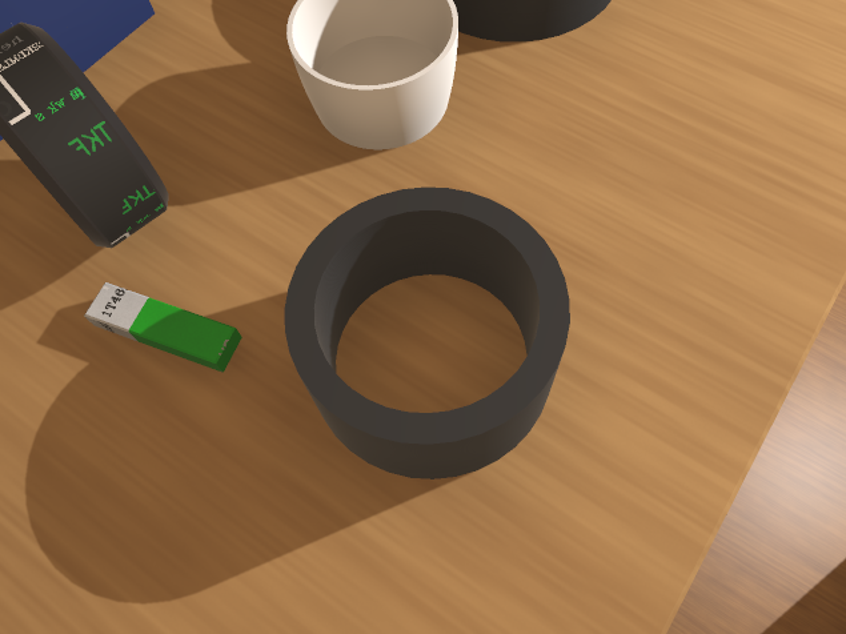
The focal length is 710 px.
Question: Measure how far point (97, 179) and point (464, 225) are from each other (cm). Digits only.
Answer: 13.3

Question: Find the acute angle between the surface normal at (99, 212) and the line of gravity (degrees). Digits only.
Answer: 84

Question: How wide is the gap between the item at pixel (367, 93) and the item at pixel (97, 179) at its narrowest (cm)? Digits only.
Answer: 7.4

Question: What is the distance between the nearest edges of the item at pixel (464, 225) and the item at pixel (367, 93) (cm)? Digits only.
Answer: 5.4

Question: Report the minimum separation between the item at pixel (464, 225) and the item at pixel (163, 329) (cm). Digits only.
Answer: 2.9

